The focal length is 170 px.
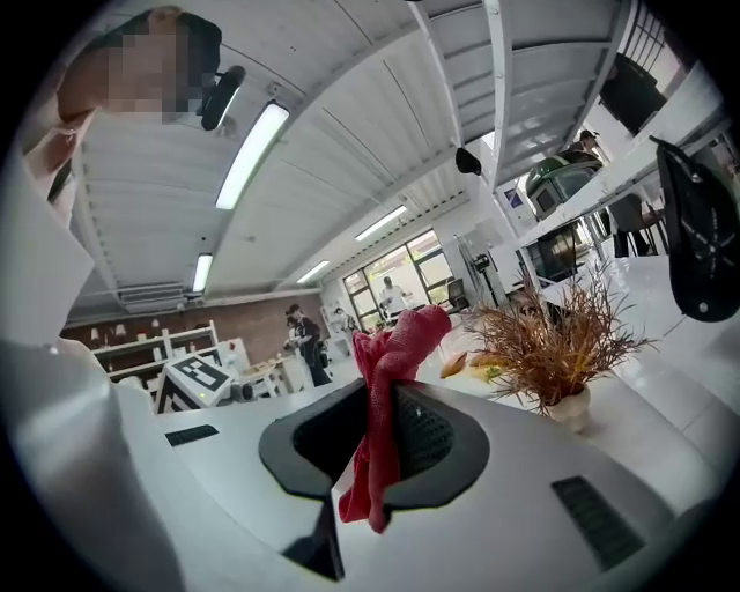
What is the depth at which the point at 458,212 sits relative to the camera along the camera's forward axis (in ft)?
12.85

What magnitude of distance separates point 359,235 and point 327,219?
27.32 inches

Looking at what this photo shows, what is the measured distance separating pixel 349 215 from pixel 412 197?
1386 millimetres

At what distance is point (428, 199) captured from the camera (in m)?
3.69

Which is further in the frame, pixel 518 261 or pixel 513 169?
pixel 518 261

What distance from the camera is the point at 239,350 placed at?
3116mm

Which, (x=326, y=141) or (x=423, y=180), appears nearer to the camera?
(x=326, y=141)

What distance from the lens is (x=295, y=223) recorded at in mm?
2758

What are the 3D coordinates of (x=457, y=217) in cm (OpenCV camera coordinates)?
(196.0, -194.2, 393.9)

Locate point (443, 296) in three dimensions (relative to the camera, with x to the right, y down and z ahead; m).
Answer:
(1.731, 0.027, 4.514)

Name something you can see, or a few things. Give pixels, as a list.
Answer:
- cloth (386, 379)

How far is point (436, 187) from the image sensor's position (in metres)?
3.31

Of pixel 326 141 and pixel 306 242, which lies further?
pixel 306 242

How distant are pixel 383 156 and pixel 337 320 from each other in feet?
13.85

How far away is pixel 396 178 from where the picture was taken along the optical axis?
104.05 inches

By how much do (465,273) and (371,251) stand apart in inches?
104.25

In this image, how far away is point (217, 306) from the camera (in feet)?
10.95

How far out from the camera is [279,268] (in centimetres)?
402.2
